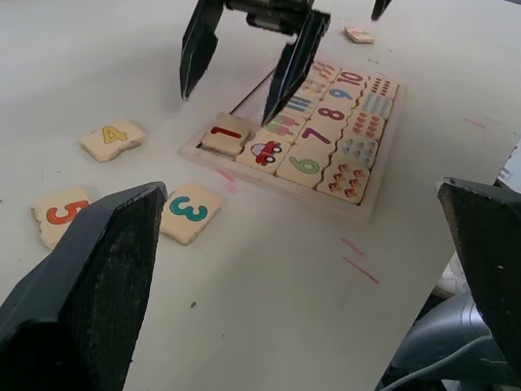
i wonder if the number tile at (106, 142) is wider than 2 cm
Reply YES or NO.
YES
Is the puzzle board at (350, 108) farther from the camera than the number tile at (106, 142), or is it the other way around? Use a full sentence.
For the puzzle board at (350, 108) versus the number tile at (106, 142), the deeper object is the puzzle board.
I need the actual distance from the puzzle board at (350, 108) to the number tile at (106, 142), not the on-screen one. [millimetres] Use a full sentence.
The actual distance between the puzzle board at (350, 108) and the number tile at (106, 142) is close to 190 mm.
